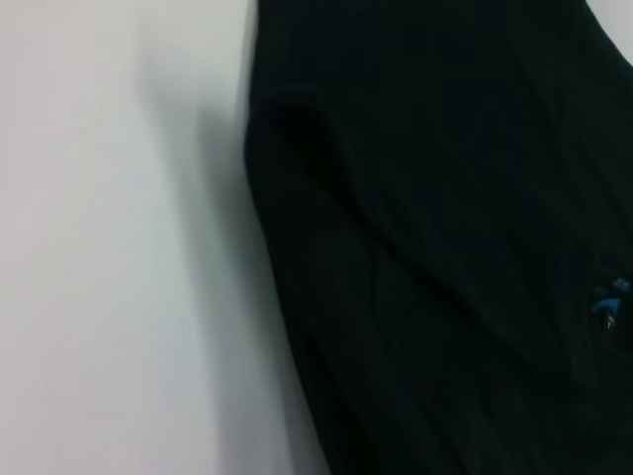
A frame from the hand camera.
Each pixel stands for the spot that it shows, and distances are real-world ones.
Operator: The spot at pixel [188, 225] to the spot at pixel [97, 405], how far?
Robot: Around 62 millimeters.
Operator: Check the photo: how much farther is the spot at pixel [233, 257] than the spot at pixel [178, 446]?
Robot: Around 33 millimeters.
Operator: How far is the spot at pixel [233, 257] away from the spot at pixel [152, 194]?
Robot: Around 34 millimeters.
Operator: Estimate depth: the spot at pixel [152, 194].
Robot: Around 189 millimeters.
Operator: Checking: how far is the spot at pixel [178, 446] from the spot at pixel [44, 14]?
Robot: Around 134 millimeters.
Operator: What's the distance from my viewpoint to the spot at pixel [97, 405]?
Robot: Around 159 millimeters.
